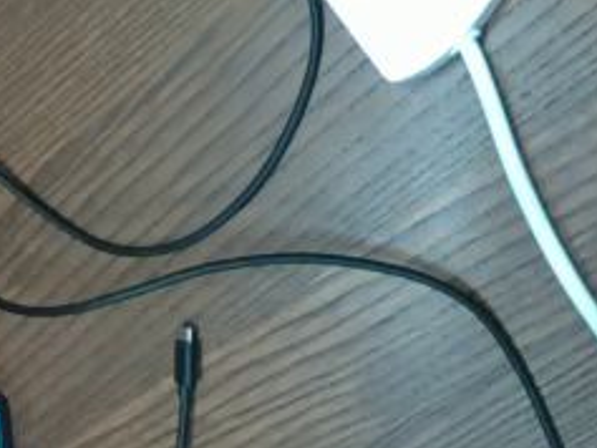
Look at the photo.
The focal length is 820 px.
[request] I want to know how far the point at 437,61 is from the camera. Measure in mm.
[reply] About 318 millimeters from the camera.
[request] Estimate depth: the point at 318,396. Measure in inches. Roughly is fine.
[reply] Its depth is about 15 inches.
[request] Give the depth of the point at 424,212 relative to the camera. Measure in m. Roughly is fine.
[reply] Roughly 0.34 meters from the viewpoint.
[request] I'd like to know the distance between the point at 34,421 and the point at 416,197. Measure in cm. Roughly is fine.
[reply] Close to 23 centimeters.
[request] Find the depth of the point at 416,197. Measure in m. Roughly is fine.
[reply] Around 0.34 meters.
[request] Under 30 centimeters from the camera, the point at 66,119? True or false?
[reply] false
